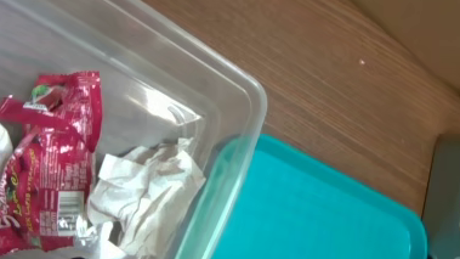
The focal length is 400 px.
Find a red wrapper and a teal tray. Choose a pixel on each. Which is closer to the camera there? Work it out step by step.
Red wrapper: pixel (45, 186), depth ≈ 28.5 cm
Teal tray: pixel (321, 248), depth ≈ 42.7 cm
Compare the depths: 28.5 < 42.7
Closer to the camera: red wrapper
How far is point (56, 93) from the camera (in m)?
0.28
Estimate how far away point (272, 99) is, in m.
0.42
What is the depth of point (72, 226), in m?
0.29
